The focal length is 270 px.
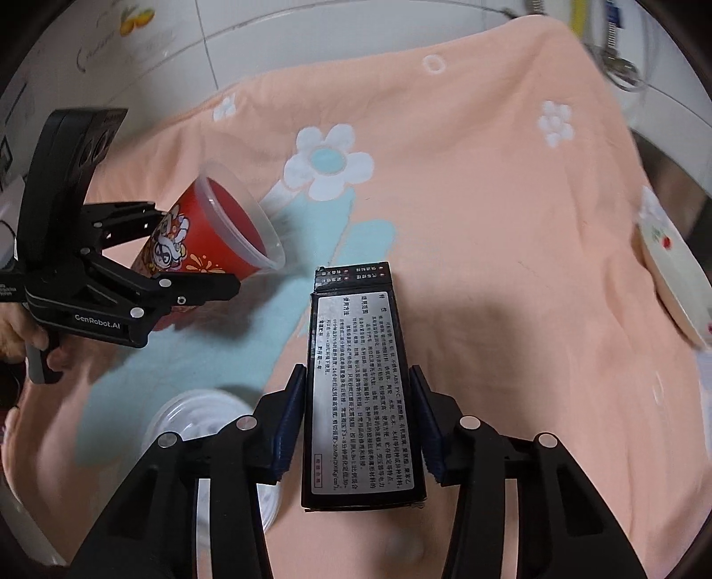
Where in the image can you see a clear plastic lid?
(200,414)

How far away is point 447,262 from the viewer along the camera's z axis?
0.643 ft

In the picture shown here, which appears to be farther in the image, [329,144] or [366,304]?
[329,144]

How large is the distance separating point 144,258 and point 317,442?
155 millimetres

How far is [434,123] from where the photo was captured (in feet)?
0.726

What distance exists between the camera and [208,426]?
143 millimetres

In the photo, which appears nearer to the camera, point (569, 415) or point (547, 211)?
point (569, 415)

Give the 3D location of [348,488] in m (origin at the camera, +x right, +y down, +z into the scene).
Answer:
(-0.002, 0.061, 0.076)

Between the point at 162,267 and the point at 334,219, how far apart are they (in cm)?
15.8

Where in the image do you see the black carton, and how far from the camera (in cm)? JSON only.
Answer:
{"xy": [360, 392], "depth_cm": 10.2}

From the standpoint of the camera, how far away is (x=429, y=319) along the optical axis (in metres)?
0.170

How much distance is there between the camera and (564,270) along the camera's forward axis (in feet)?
0.572

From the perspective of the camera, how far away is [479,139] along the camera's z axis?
21.1 centimetres

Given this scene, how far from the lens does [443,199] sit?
232 mm

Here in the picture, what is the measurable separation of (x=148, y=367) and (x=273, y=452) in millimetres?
181

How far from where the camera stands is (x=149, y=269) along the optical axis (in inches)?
5.39

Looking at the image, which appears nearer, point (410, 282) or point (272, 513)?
point (272, 513)

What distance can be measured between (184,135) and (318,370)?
33.4cm

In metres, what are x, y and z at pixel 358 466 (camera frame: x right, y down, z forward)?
(0.001, 0.055, 0.081)
